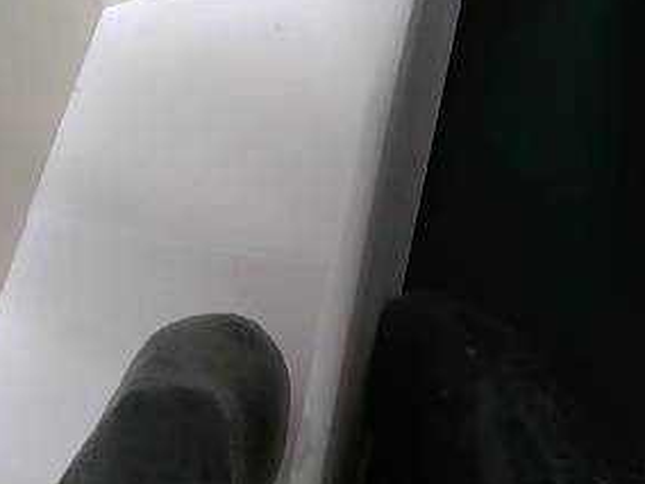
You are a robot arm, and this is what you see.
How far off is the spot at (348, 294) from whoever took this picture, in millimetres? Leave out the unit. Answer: 82
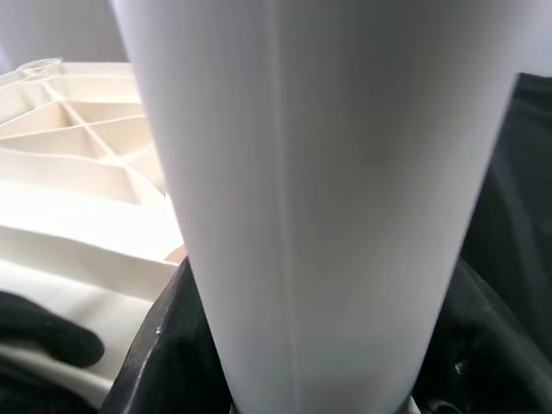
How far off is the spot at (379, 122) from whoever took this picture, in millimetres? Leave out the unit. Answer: 45
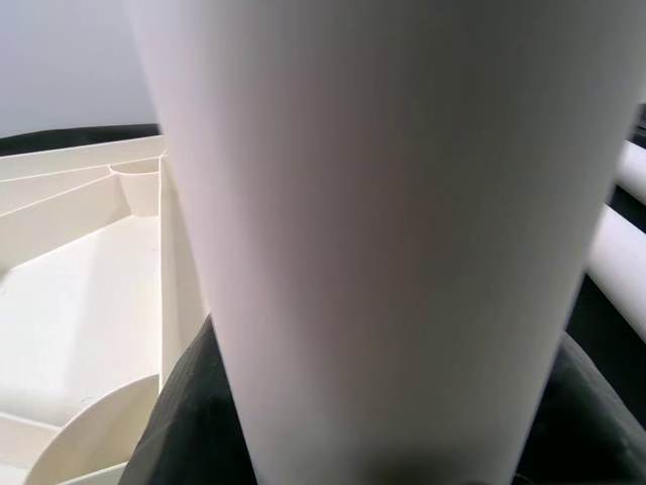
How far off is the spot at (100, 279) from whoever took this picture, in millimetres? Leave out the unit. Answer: 249
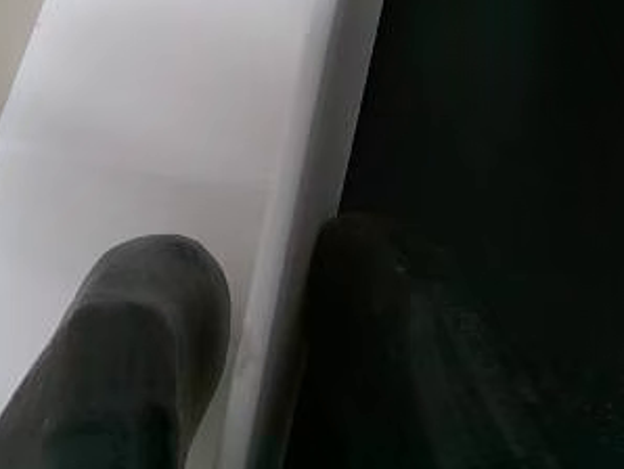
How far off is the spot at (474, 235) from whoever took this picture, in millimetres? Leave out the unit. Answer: 108
